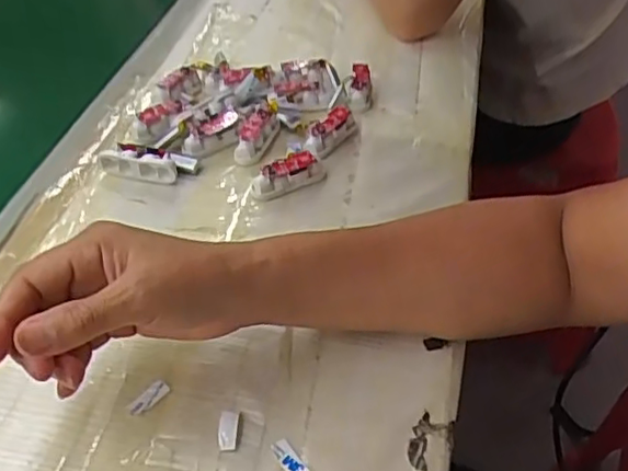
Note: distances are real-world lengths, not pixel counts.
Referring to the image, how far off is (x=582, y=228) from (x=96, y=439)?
302mm

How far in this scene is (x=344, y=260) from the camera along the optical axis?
1.268ft

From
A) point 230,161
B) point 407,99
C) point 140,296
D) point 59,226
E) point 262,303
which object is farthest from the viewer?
point 407,99

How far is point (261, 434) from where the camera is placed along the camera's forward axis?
379 mm

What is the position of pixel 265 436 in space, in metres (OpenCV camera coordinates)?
(-0.027, 0.112, 0.378)

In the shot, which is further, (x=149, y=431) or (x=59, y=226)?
(x=59, y=226)

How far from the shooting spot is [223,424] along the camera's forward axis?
37.7 cm

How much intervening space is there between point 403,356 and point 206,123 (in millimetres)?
267

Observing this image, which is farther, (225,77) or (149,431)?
(225,77)

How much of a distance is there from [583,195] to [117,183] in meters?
0.344

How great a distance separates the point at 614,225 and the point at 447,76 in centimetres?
30.9

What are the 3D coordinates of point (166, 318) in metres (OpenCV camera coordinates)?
(-0.075, 0.042, 0.346)

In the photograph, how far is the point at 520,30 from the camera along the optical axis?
2.837 ft

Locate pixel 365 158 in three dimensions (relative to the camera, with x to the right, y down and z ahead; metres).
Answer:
(0.043, -0.064, 0.563)

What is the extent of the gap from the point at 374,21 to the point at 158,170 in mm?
349

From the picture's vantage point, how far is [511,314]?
0.411 meters

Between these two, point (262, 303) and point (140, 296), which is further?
point (262, 303)

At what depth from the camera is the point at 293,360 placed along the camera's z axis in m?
0.414

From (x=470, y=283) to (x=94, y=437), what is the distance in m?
0.231

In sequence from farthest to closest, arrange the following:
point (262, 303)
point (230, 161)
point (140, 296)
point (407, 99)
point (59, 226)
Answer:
point (407, 99)
point (230, 161)
point (59, 226)
point (262, 303)
point (140, 296)

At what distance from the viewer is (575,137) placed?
105.1 cm

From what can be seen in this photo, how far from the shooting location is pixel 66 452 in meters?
0.375

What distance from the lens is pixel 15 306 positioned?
1.103ft
